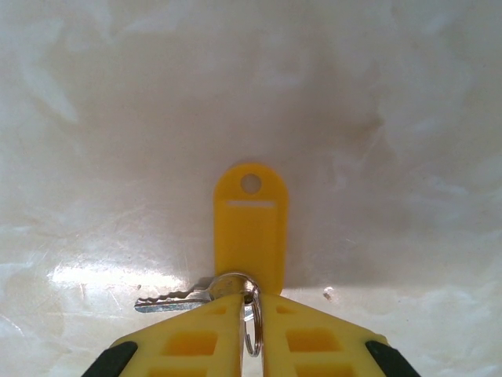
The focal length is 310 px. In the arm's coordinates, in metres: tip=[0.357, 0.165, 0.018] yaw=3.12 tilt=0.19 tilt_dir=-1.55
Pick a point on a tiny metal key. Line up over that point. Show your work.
Tiny metal key: at (169, 299)
Spot straight below the gripper: (253, 295)
Gap right in the image ≈ -0.028 m
Gap up in the image ≈ -0.004 m
Image right, in the arm's axes = (cos(yaw), sin(yaw)) = (cos(3.12), sin(3.12)) = (-1.000, 0.022)
Image up, in the arm's axes = (-sin(yaw), cos(yaw)) = (-0.022, -1.000)
Move = gap right · image right + gap up · image up = -0.028 · (-1.000, 0.022) + (-0.004) · (-0.022, -1.000) = (0.028, 0.003) m
Goal = tip + move = (0.357, 0.165) + (0.028, 0.003) = (0.385, 0.168) m
Distance to move = √(0.028² + 0.003²) = 0.028 m
Lined up before the move (within 0.02 m)? 0.028 ≥ 0.02, so no
